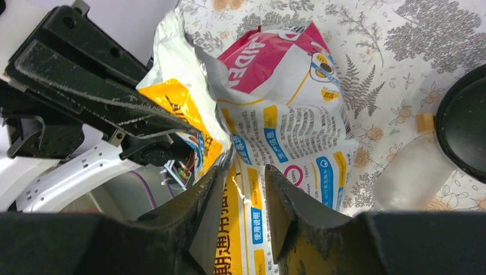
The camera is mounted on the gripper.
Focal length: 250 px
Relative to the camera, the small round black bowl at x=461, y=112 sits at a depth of 26.7 centimeters.
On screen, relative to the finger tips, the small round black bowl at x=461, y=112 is higher.
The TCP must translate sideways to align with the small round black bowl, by 23.7 centimeters to the right.
